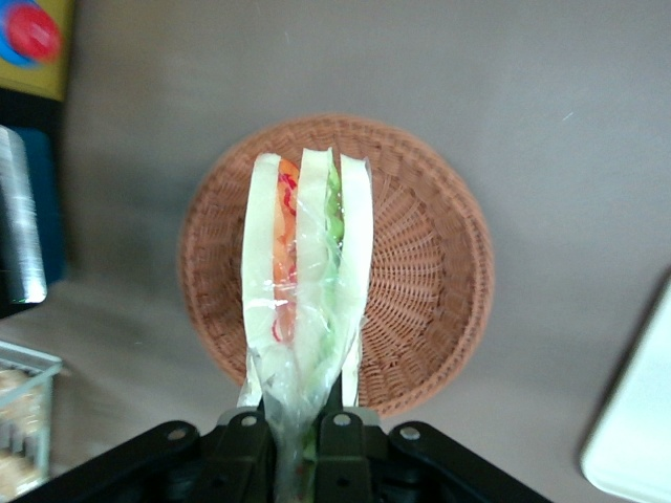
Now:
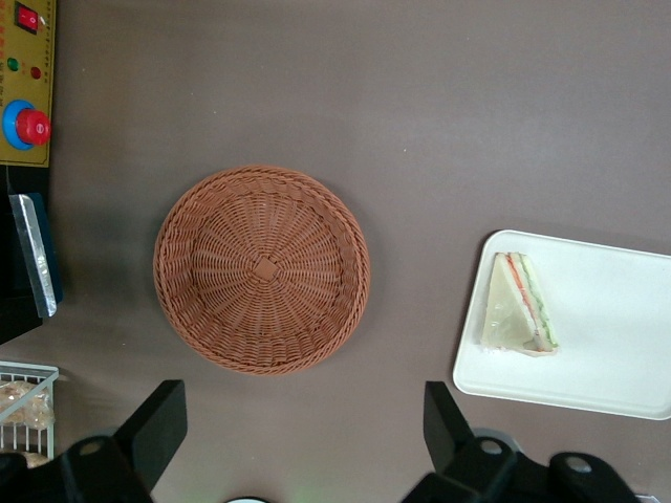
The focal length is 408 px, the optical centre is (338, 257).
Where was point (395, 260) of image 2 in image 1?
[524, 281]
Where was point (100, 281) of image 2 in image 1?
[115, 258]
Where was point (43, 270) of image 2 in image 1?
[27, 237]
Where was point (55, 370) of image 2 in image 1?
[57, 361]
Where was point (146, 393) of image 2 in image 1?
[160, 407]
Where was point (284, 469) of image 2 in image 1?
out of view
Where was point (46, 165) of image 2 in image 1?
[55, 94]
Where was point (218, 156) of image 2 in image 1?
[285, 102]
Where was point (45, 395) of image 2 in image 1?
[37, 394]
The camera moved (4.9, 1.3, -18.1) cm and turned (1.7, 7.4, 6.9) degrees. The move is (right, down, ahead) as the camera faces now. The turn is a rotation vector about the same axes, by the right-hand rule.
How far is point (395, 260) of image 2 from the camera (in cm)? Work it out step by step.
Match in image 1: (524, 281)
Lens distortion: small
Without the rotation = (524, 281) rotated by (-1.7, -7.4, -6.9) degrees = (466, 273)
Parallax in x = 466 - 395 = 71 px
Pixels from centre = 466 - 338 = 128 px
Depth = (focal length * move right - pixels from centre * move ahead) / parallax = (408 * 4.9 - 128 * (-18.1)) / 71 = (1999.2 - (-2316.8)) / 71 = 4316 / 71 = 60.8 cm
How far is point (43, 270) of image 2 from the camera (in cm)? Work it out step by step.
Match in image 1: (27, 237)
Lens distortion: small
Without the rotation = (27, 237) rotated by (-1.7, -7.4, -6.9) degrees = (-65, 293)
Parallax in x = -65 - 43 = -108 px
Pixels from centre = -65 - 338 = -403 px
Depth = (focal length * move right - pixels from centre * move ahead) / parallax = (408 * 4.9 - (-403) * (-18.1)) / (-108) = (1999.2 - 7294.3) / (-108) = -5295.1 / (-108) = 49.0 cm
